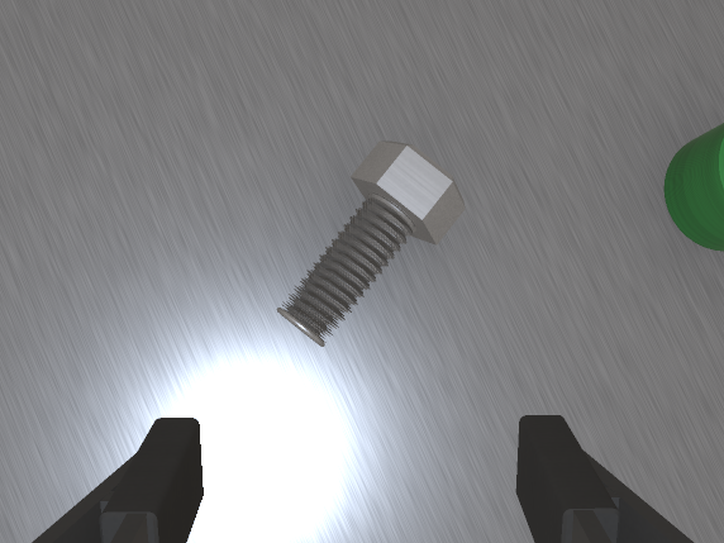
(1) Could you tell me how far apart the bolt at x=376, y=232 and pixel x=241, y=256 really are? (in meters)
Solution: Roughly 0.050 m
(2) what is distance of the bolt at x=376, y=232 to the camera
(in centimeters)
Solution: Roughly 24.7 cm
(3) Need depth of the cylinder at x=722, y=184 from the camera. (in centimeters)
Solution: Roughly 24.0 cm
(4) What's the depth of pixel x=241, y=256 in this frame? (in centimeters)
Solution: Roughly 26.5 cm
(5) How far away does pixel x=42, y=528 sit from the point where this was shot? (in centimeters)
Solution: Roughly 25.2 cm
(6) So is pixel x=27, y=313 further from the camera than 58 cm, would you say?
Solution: No
